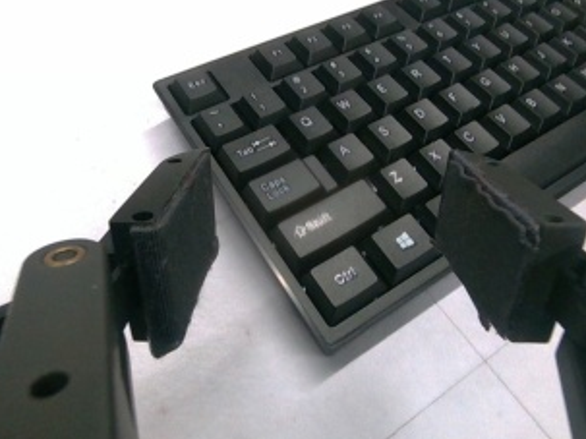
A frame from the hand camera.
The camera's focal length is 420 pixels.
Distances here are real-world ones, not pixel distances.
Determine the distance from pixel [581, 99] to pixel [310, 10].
about 0.143 meters

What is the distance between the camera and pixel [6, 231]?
about 0.153 meters

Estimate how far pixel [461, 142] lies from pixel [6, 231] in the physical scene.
about 0.172 meters

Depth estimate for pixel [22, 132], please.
about 0.178 meters

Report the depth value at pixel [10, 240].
about 0.151 meters

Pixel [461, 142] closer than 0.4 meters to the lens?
yep

